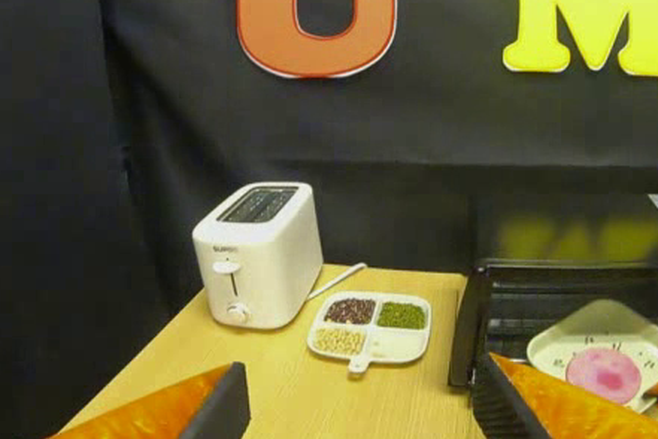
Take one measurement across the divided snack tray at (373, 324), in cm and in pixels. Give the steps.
Actual span: about 15.1 cm
Opposite edges: (309, 330), (429, 336)
Span in pixels = sqrt((429 - 309)^2 + (336 - 330)^2) = 120 px
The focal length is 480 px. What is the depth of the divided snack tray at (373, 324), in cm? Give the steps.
Distance from the camera = focal length * actual span / span in pixels = 480 * 15.1 / 120 = 60.4 cm
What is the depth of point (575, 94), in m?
0.721
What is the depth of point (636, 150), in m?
0.718
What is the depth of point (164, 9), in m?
0.723
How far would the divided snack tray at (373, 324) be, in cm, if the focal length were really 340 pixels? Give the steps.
Distance from the camera = focal length * actual span / span in pixels = 340 * 15.1 / 120 = 42.8 cm
